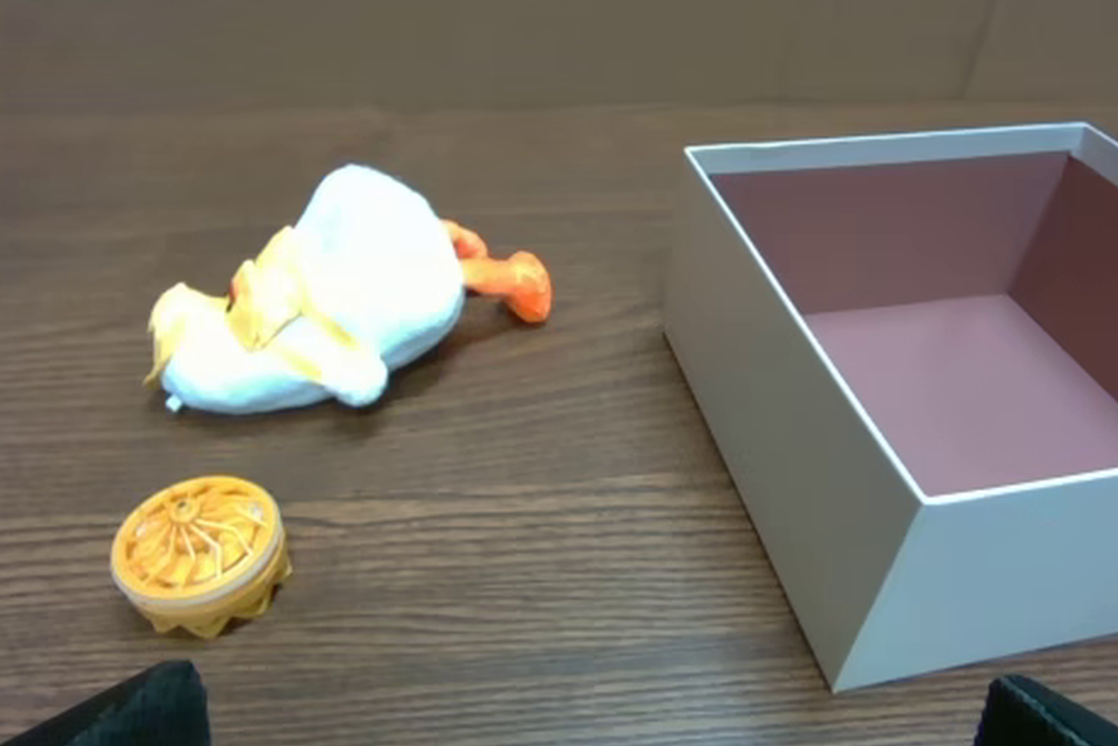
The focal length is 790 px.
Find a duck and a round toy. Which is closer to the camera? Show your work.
Duck: pixel (342, 305), depth ≈ 30.3 cm
Round toy: pixel (200, 564), depth ≈ 24.4 cm
Compare the depths: 24.4 < 30.3
Closer to the camera: round toy
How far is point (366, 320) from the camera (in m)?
0.31
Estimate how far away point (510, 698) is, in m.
0.24
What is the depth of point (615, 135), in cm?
54.0
